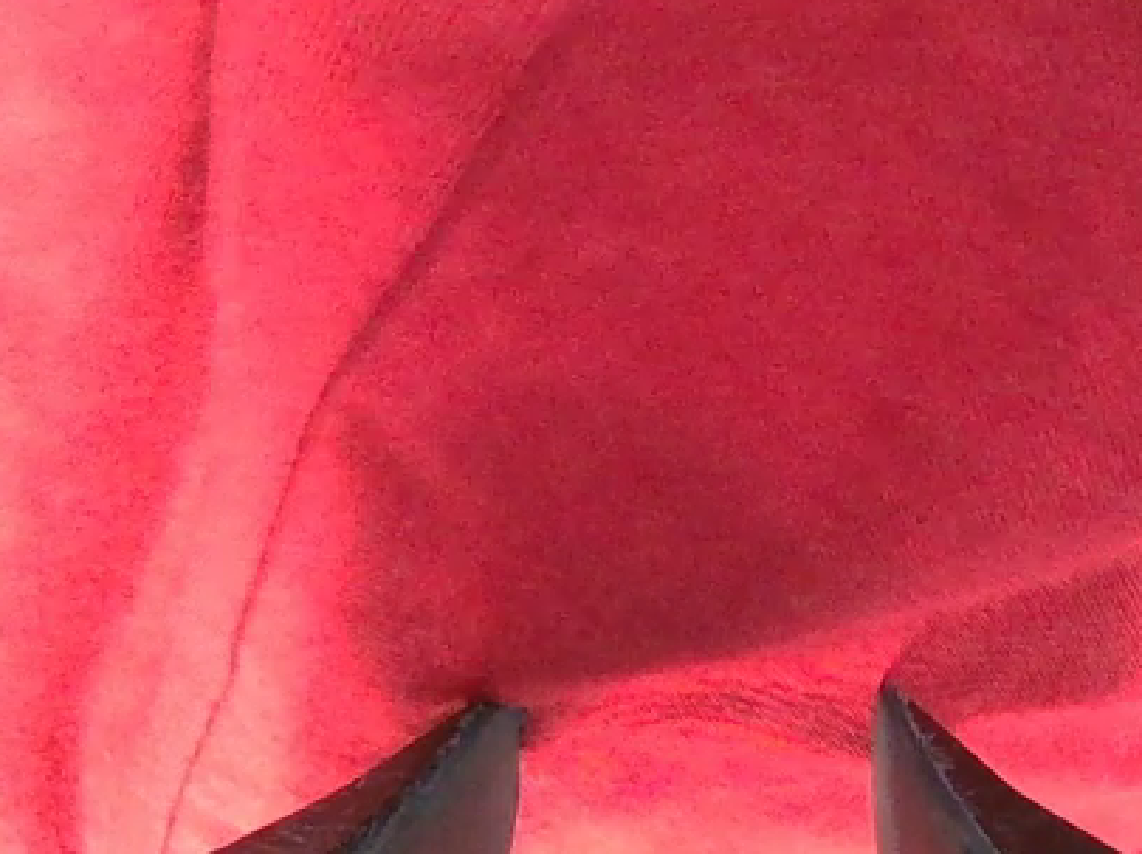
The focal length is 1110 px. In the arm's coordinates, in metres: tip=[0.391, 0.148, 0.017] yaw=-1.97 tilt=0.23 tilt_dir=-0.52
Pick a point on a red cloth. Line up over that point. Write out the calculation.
Red cloth: at (655, 333)
Going straight down, the gripper lands at: (691, 720)
Gap right in the picture ≈ -0.001 m
Gap up in the picture ≈ 0.055 m
Picture right, in the arm's axes = (cos(yaw), sin(yaw)) = (cos(-1.97), sin(-1.97)) = (-0.389, -0.921)
Picture up, in the arm's axes = (-sin(yaw), cos(yaw)) = (0.921, -0.389)
Move = gap right × picture right + gap up × picture up = -0.001 × (-0.389, -0.921) + 0.055 × (0.921, -0.389) = (0.051, -0.020) m
Goal = tip + move = (0.391, 0.148) + (0.051, -0.020) = (0.442, 0.128) m
Length of the move = √(0.051² + (-0.020)²) = 0.055 m
Lined up already (within 0.02 m)? 0.055 ≥ 0.02, so no
